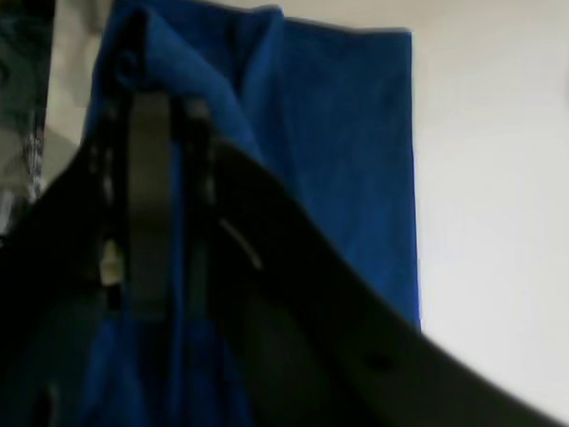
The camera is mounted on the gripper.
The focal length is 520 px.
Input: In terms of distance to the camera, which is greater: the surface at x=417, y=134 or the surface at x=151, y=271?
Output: the surface at x=417, y=134
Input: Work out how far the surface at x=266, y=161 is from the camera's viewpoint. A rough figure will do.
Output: 0.33 meters
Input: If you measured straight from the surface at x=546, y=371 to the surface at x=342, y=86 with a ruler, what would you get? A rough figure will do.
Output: 0.21 meters
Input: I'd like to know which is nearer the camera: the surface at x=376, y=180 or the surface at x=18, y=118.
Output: the surface at x=376, y=180
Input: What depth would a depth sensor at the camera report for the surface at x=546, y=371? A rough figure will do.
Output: 0.36 meters
